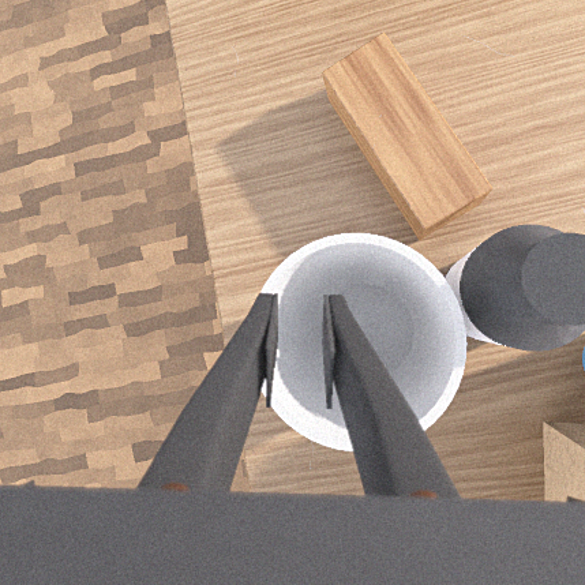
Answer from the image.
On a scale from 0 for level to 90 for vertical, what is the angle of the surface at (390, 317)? 0°
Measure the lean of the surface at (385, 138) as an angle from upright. 90°
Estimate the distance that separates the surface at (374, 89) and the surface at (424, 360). 155mm
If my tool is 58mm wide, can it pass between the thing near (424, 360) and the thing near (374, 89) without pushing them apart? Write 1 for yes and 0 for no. 0
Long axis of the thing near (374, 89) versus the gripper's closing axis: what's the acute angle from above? 58°
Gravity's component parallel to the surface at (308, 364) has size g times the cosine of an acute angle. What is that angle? 6°
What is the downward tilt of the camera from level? 79°
